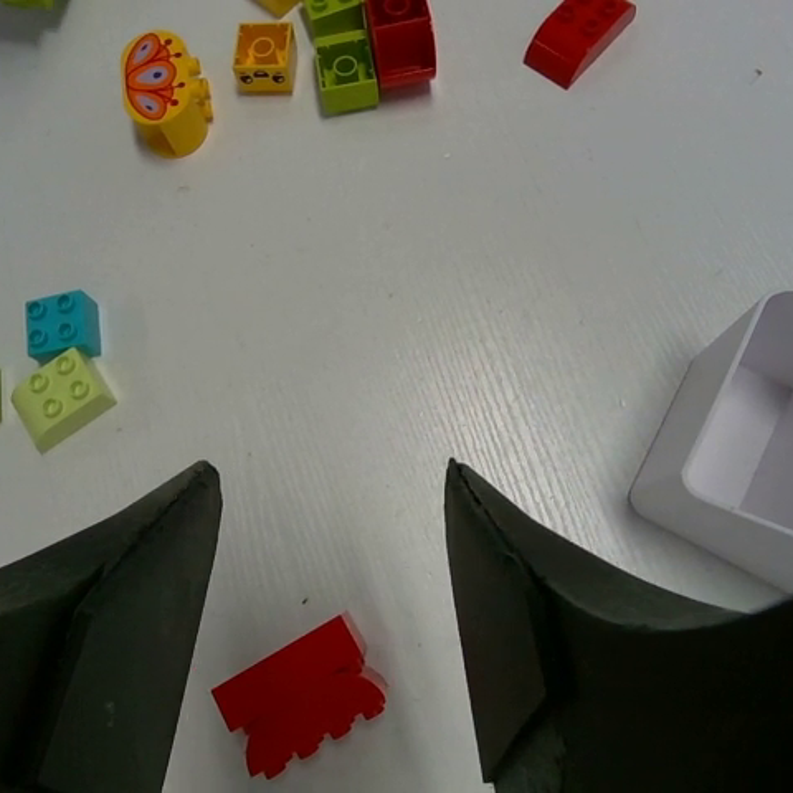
1. What's the approach distance from the fingertips to the white containers (cm)? No need to be exact. Just the number. If something is missing from the image, reply "can't see it".
9
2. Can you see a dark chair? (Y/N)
N
